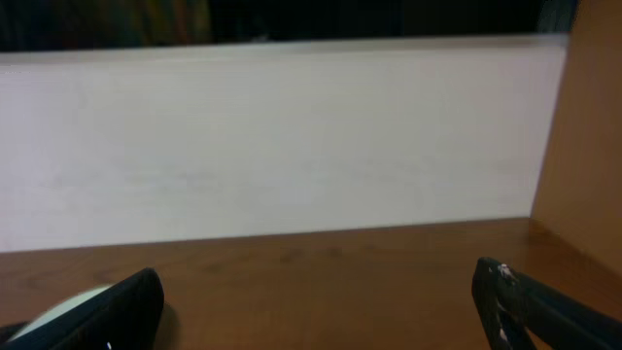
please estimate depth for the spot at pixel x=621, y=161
Roughly 0.517 m
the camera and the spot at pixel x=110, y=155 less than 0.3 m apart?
No
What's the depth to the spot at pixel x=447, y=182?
Roughly 0.670 m
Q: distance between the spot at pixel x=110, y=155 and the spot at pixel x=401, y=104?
Roughly 0.560 m
